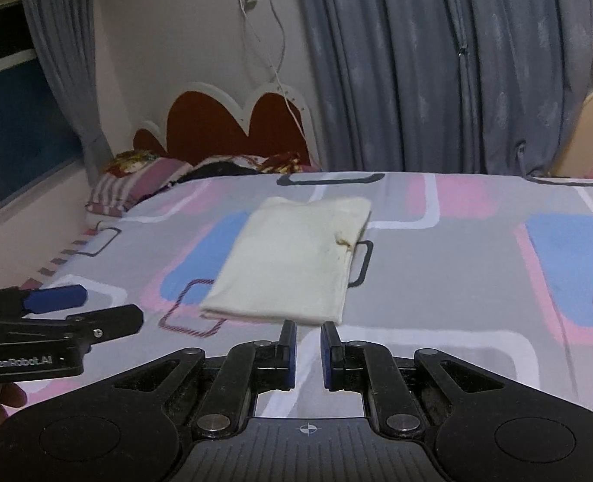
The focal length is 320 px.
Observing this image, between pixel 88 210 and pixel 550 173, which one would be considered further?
pixel 88 210

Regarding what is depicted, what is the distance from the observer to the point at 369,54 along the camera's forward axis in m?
1.230

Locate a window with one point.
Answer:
[1,125]

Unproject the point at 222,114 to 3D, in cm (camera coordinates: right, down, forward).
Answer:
(-43.2, -73.0, 172.6)

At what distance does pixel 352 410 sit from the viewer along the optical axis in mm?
254

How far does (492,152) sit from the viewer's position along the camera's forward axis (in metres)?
1.203

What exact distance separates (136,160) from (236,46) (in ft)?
2.865

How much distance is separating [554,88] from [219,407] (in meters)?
1.573

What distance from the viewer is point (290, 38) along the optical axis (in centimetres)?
140.8

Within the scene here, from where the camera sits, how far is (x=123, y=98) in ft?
6.517

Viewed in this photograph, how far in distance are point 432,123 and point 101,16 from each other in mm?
2467

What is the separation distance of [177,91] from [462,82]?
162.0 cm

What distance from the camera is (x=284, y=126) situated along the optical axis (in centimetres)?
161.7

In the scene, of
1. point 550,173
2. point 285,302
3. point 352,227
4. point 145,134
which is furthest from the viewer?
point 145,134

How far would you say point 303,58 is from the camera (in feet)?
4.730

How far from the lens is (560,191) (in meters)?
0.460

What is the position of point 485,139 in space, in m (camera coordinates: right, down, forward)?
(0.826, -0.454, 1.189)

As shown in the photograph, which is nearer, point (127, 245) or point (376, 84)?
point (127, 245)
